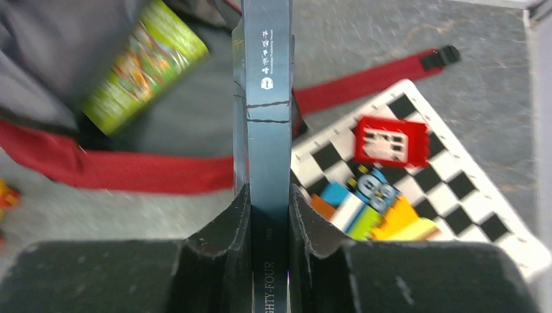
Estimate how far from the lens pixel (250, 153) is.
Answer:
~10.5 centimeters
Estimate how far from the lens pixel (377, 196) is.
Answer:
~40.2 centimeters
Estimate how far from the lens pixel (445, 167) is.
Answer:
~43.0 centimeters
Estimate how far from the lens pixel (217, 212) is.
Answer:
~41.7 centimeters
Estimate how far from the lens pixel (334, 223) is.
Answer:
~38.2 centimeters
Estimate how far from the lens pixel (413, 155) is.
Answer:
~42.1 centimeters
